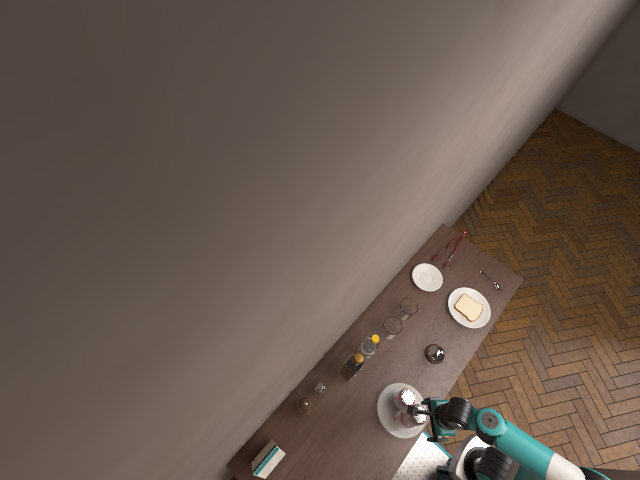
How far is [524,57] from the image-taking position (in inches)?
28.83

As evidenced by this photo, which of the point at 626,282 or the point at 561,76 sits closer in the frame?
the point at 561,76

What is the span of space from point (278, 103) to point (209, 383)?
0.41 meters

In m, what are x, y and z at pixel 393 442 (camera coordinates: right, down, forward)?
(0.283, 0.781, 1.342)

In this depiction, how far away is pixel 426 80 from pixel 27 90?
14.59 inches

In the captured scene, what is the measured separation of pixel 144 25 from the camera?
0.433ft

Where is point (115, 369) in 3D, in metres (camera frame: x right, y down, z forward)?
(-0.160, 0.101, 0.273)

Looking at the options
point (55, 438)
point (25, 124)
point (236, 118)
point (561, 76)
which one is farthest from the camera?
point (561, 76)

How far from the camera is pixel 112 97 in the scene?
0.458 feet

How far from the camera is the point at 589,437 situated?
2183mm

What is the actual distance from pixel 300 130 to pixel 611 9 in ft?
6.81

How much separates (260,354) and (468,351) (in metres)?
1.24

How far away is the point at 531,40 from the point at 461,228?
7.886 feet

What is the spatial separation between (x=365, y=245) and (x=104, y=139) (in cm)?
59.0

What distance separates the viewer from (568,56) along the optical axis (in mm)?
1417

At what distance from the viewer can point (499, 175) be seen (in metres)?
3.27

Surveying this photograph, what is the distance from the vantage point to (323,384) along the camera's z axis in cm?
135.4

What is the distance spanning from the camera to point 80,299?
0.20 m

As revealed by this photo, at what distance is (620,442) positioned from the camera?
7.153 feet

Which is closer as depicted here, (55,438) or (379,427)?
(55,438)

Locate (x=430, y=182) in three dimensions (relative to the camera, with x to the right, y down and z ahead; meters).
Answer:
(0.260, -0.135, 0.819)

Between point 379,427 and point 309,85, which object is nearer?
point 309,85

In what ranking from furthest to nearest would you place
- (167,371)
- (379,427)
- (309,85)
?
(379,427) > (167,371) > (309,85)
